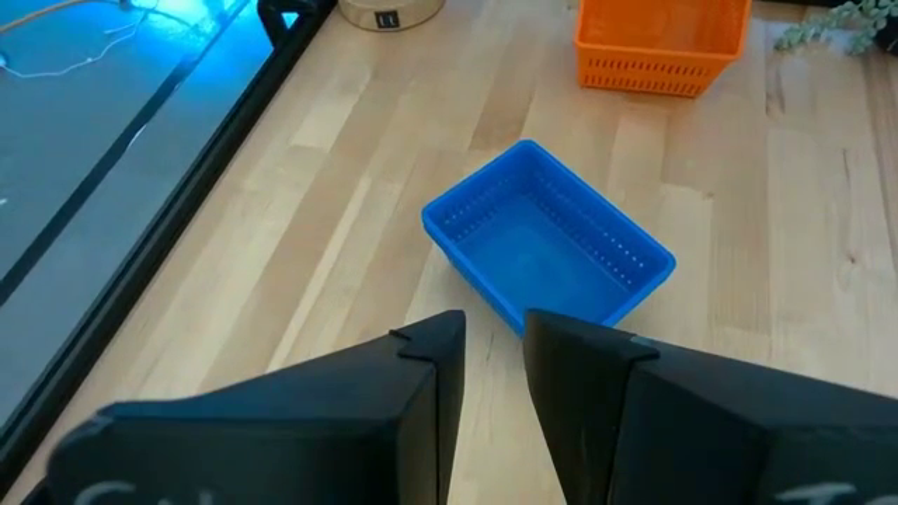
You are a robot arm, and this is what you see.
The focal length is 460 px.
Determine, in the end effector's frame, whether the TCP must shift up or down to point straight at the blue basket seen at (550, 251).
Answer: Shift down.
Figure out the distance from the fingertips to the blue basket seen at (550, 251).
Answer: I estimate 30cm.
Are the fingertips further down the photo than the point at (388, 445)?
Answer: No.
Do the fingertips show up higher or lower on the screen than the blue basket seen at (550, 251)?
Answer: The fingertips are lower in the shot.
